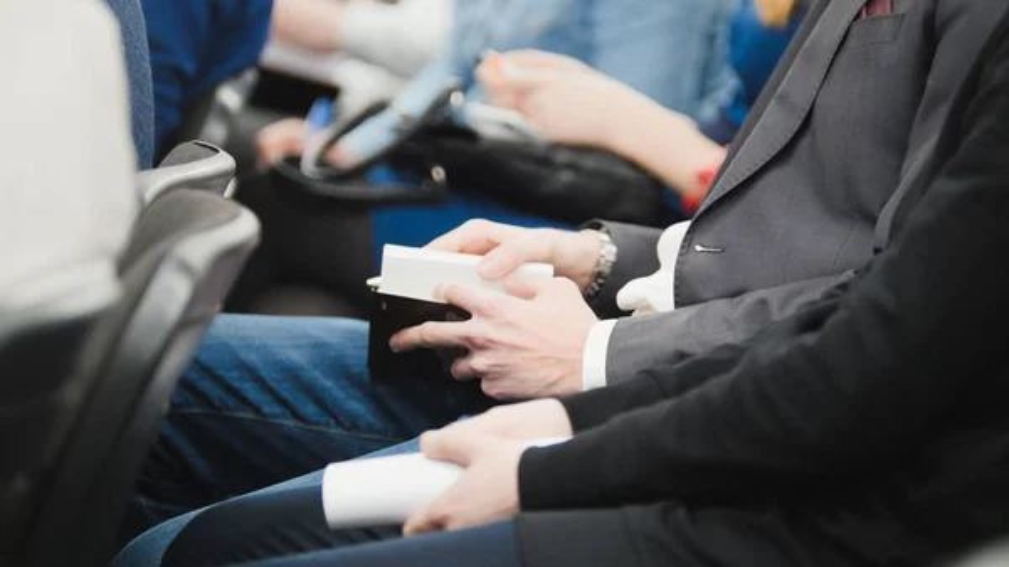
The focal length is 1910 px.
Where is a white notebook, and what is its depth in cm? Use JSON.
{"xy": [387, 488], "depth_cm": 129.2}
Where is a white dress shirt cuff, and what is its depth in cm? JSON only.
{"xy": [596, 355], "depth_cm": 147.4}
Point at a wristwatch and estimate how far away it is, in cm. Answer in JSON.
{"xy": [601, 263], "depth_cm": 163.4}
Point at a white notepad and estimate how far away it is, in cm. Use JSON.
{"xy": [439, 271], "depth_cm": 151.4}
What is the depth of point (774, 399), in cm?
123.5
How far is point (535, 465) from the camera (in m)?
1.28
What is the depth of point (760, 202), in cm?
150.8
